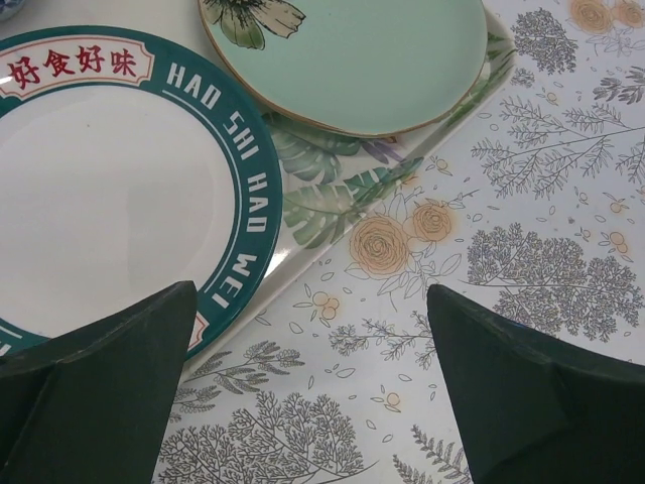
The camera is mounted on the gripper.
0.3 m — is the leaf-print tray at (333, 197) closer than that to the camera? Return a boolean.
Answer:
True
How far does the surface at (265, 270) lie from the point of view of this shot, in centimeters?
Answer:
It's roughly 20.6 cm from the lens.
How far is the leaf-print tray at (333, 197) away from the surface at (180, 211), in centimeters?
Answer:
Best guess: 9.2 cm.
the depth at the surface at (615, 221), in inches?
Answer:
Estimated at 11.2 in.
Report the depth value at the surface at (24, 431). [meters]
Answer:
Somewhere near 0.063 m.
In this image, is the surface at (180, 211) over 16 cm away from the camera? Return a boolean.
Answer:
True
